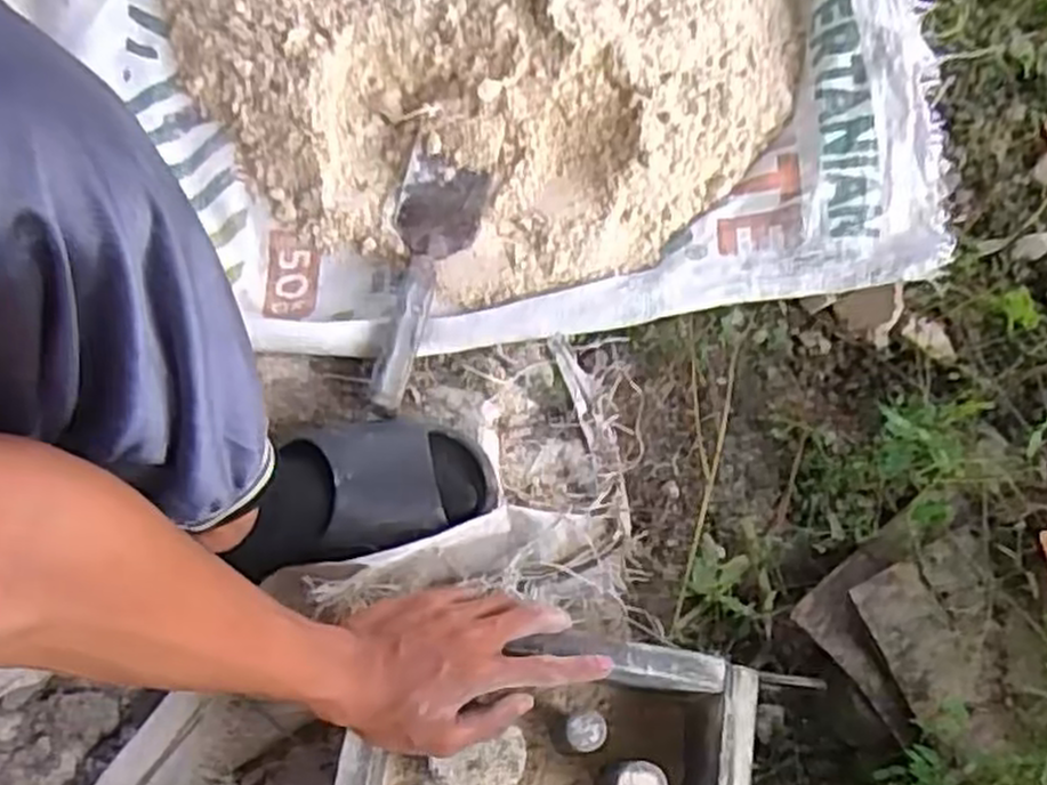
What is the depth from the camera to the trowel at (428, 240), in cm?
71.7
